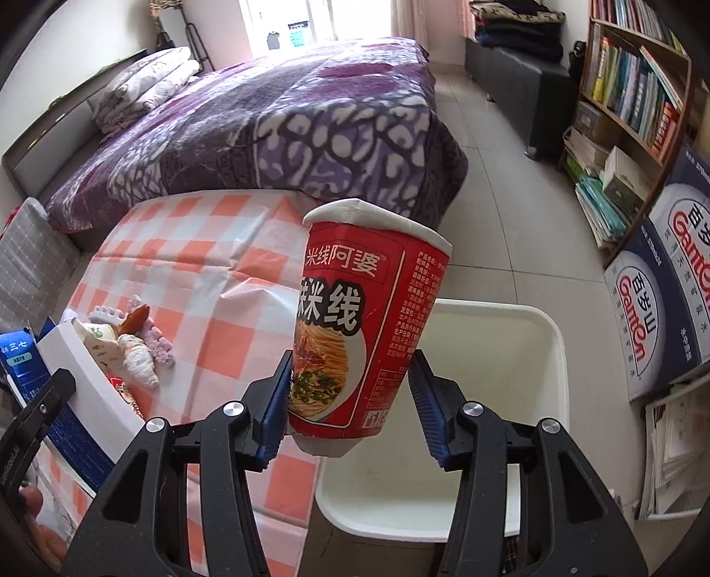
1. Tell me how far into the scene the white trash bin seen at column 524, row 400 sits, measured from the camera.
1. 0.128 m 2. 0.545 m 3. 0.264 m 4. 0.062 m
3
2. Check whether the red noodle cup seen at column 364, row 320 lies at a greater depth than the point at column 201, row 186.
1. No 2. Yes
1
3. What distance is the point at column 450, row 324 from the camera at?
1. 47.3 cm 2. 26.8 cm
2
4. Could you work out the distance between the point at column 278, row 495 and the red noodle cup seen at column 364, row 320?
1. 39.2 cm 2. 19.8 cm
2
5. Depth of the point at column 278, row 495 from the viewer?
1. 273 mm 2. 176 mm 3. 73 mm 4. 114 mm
2
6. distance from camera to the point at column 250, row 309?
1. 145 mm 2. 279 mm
2
